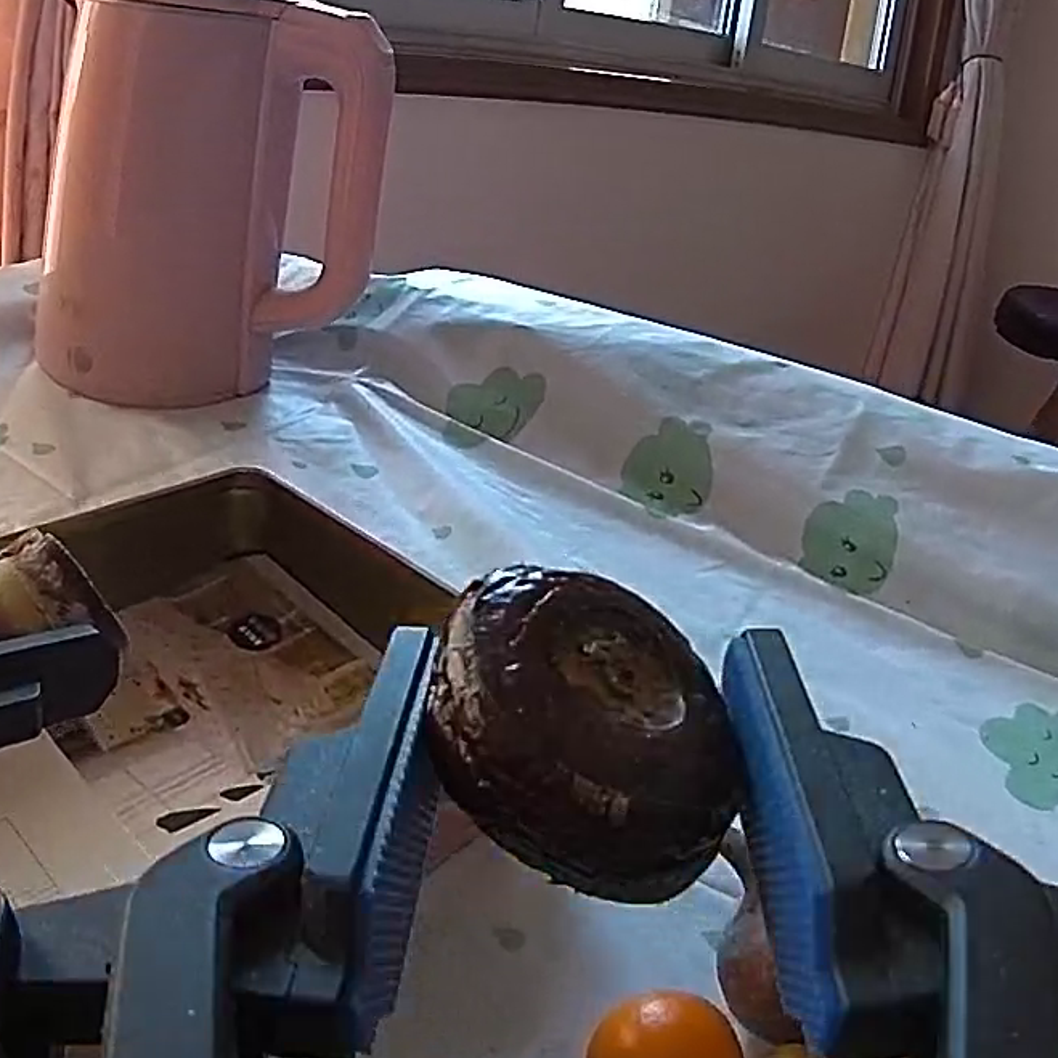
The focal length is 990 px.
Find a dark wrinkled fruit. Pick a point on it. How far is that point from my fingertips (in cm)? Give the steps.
Where the fingertips would meet: at (586, 673), depth: about 12.9 cm
Dark wrinkled fruit: at (583, 750), depth: about 9.4 cm
Forward = object depth - fingertip depth = 9.4 - 12.9 = -3.5 cm
Right of the fingertips: about -0.1 cm
Down from the fingertips: about -0.2 cm
Total distance = sqrt(forward^2 + right^2 + down^2) = sqrt((-3.5)^2 + (-0.1)^2 + (-0.2)^2) = 3.5 cm
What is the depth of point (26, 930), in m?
0.06
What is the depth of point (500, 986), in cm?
20.9
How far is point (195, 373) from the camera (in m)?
0.48
